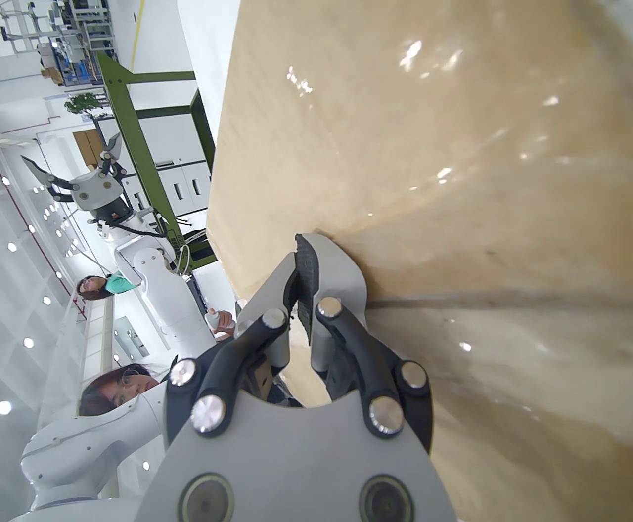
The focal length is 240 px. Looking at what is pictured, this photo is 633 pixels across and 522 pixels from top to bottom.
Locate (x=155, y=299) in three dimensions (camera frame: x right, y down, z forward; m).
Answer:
(-0.296, 0.097, 0.458)

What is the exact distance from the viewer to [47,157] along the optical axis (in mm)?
4824

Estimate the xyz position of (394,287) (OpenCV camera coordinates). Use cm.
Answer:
(3.8, 1.6, 9.9)

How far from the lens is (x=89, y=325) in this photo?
17.355ft

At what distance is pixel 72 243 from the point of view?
18.421 ft

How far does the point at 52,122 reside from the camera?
4689mm

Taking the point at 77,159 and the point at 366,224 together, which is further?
the point at 77,159

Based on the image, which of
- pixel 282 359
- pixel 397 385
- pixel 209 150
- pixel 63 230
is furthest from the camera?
pixel 63 230

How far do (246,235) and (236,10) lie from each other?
1.173 ft

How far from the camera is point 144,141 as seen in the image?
2.417 feet

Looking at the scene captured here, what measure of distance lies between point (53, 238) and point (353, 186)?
8110 millimetres

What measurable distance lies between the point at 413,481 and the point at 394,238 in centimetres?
7.1

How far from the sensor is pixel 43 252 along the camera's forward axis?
5229mm

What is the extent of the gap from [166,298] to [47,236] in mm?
7660

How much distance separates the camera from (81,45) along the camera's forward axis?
13.061 feet

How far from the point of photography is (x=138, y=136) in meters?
0.725

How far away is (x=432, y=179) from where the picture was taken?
7.2cm

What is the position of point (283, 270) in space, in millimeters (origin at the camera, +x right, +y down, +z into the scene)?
(-11, 10, 113)

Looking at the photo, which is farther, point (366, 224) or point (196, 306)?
point (196, 306)

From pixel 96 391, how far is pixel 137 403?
38.3cm

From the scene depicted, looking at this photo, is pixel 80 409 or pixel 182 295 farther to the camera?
pixel 80 409

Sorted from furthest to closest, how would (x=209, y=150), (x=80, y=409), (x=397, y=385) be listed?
(x=209, y=150)
(x=80, y=409)
(x=397, y=385)

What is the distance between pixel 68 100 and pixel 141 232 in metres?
7.146
